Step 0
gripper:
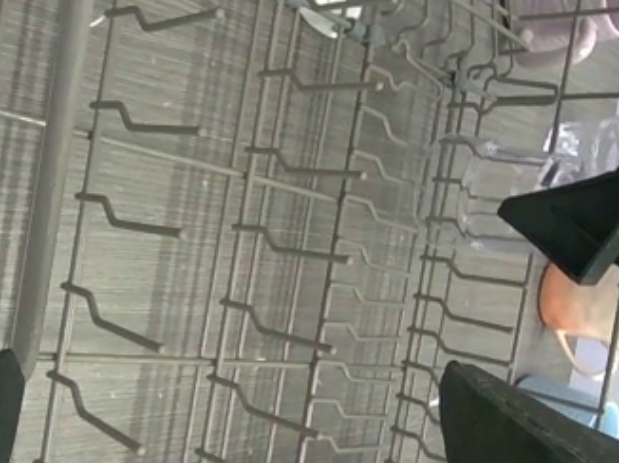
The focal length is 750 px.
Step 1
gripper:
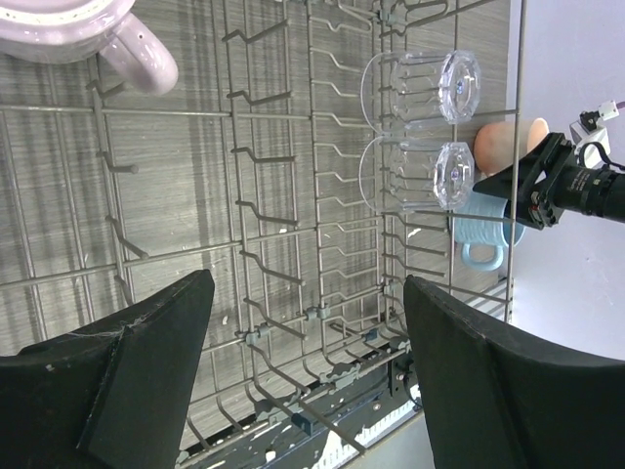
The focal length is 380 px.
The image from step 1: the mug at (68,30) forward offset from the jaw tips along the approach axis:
9.5 cm
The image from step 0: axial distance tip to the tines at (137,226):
20.9 cm
